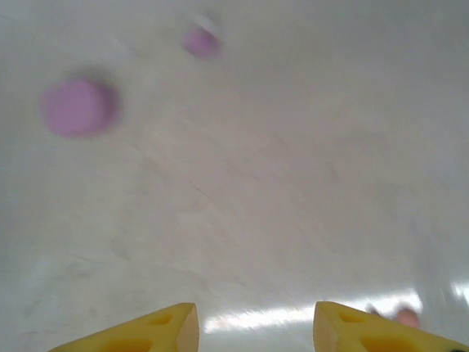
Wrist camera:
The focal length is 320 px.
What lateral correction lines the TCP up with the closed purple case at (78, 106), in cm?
Left: 13.3 centimetres
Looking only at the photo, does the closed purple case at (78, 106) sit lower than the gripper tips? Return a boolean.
False
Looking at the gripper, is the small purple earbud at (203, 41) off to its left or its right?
Left
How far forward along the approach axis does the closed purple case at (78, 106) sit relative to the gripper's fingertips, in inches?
Roughly 7.1 inches
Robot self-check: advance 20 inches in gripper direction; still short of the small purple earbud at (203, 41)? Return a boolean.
False
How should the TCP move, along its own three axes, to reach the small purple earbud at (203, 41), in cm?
Left: 3.5 centimetres, up: 7.2 centimetres, forward: 18.4 centimetres
